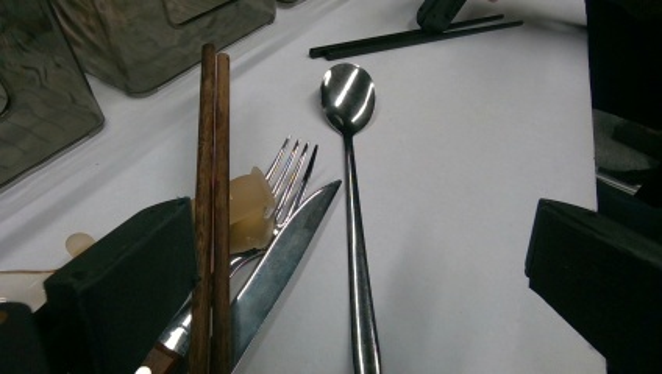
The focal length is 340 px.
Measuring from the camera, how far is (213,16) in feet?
0.740

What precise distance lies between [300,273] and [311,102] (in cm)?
12.3

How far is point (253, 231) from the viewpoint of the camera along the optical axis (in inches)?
5.80

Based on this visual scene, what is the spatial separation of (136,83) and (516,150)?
0.239 metres

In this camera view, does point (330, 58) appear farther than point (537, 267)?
Yes

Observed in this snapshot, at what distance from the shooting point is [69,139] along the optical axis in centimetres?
17.0

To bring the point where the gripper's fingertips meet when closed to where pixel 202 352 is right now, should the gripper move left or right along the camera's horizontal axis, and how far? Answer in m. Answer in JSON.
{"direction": "left", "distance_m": 0.050}

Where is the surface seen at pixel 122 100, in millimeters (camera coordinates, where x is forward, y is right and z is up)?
(202, -125, 52)

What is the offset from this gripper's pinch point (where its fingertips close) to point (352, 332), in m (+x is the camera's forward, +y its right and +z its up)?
(0.018, -0.001, -0.049)

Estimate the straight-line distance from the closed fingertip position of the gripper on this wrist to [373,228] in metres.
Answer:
0.055

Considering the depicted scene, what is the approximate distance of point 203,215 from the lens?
0.423 feet

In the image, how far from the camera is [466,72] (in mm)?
277

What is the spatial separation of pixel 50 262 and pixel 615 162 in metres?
1.504

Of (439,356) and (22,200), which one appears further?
(22,200)

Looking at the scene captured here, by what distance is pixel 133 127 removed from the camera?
0.190 meters

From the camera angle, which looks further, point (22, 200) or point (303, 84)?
point (303, 84)

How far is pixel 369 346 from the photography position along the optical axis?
0.127m

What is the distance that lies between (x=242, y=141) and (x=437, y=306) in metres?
0.132

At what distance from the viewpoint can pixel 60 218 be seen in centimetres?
14.8

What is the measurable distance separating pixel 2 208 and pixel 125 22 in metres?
0.106

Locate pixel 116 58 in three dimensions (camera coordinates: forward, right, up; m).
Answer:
(0.187, -0.120, 0.072)

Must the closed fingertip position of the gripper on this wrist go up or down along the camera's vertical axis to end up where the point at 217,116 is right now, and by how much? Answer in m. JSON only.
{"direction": "up", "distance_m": 0.041}

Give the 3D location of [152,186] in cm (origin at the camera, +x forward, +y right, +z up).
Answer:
(16.5, -8.8, 0.0)

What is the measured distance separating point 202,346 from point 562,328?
146 millimetres

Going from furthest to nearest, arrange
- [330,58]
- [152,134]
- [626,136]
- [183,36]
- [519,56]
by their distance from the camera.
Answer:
[626,136] > [519,56] > [330,58] > [183,36] > [152,134]

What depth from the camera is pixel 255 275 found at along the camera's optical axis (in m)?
0.139

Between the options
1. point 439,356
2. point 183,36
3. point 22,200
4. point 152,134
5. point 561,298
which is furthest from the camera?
point 183,36
